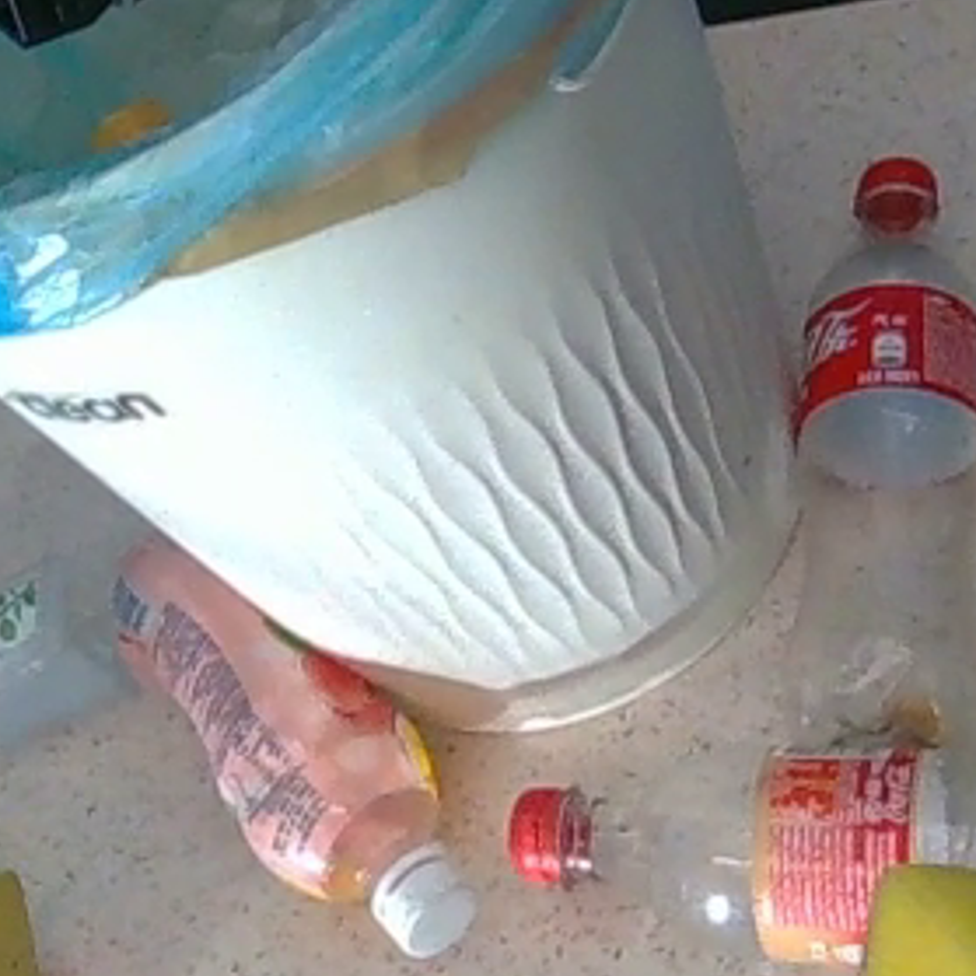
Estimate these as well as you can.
breadth of the pink bottle: 6.3 cm.
the red label at pixel (883,334) depth (from camera): 46.5 cm.
